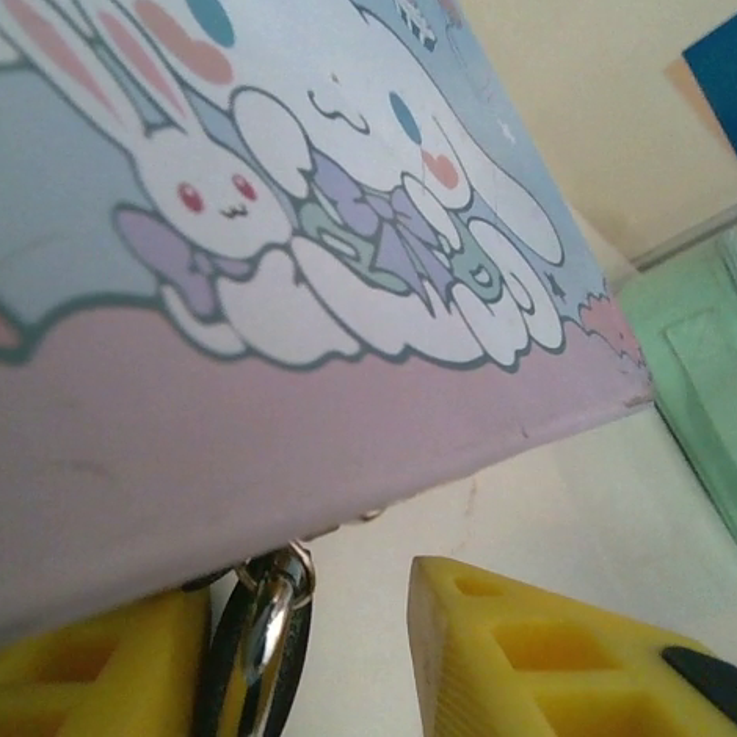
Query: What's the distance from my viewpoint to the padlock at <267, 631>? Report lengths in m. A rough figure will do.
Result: Approx. 0.08 m
